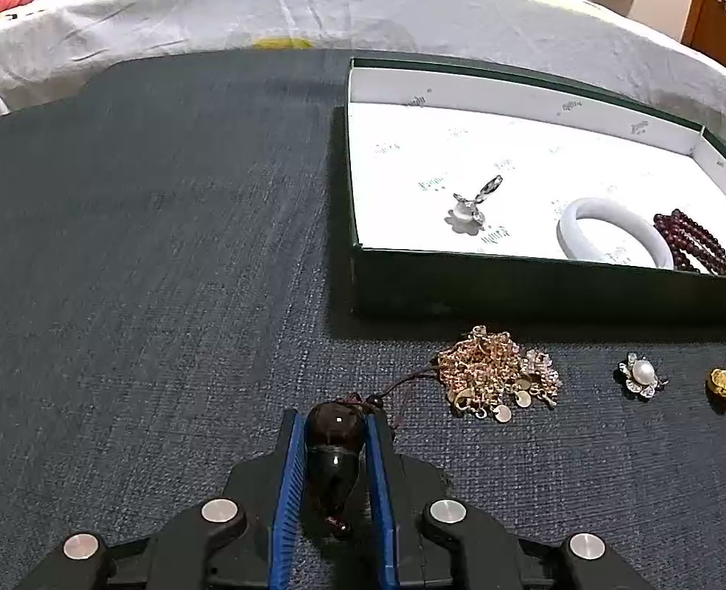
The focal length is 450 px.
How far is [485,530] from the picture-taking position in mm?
68

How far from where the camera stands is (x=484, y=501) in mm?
126

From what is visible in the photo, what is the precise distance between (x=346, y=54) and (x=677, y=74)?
1.503ft

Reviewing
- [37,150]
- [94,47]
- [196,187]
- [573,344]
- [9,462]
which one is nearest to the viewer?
[9,462]

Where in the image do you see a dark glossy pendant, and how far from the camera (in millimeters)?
(332, 457), 105 millimeters

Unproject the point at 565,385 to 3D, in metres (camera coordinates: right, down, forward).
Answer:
(0.077, 0.033, 0.158)

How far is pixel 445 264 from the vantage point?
15.0 cm

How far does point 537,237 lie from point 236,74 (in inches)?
11.90

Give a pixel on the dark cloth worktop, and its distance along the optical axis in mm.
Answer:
(78,295), 169 mm

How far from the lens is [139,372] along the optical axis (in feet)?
0.482

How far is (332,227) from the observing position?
209 millimetres

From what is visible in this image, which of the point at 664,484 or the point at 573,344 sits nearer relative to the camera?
the point at 664,484

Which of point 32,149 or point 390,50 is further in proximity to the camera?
point 390,50

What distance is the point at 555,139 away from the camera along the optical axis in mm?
298

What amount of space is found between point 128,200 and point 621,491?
26.2 cm

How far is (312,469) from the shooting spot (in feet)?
0.347

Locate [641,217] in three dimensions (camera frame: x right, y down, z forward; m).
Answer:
(0.161, -0.046, 0.223)

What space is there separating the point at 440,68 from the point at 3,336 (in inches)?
12.37

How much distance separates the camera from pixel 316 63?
1.420 ft
